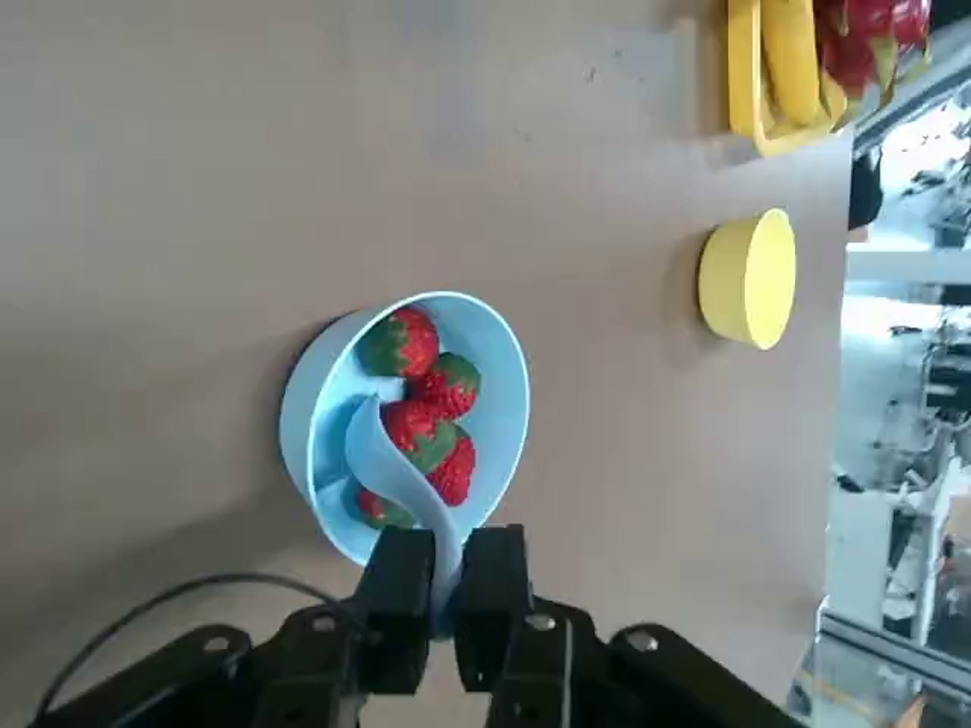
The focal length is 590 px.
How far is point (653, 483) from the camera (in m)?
0.492
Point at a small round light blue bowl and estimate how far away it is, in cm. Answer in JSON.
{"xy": [325, 473], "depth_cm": 25.5}
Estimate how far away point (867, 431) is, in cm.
468.2
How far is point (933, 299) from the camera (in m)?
3.591
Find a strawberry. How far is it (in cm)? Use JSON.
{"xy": [399, 348], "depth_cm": 24.7}
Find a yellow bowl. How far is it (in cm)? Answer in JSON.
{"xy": [760, 287], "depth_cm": 54.1}
